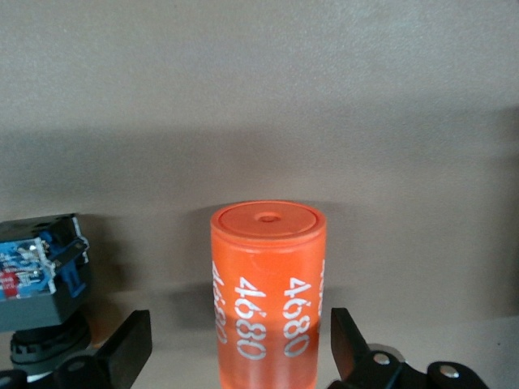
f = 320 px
**how much left or right till im lined up with the button
A rough figure will do. Tell me briefly.**
Maybe 8 cm to the left.

**To grab the upright orange cylinder, do I steer left or right? Answer in a sentence.**
I'm going with right.

